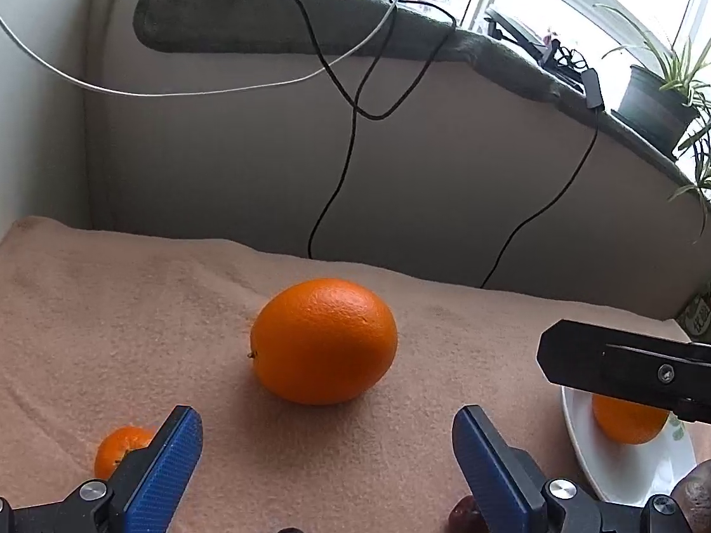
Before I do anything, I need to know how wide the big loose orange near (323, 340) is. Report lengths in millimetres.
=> 73
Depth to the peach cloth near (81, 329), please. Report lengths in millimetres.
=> 191
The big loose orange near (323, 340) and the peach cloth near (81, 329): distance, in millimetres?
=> 139
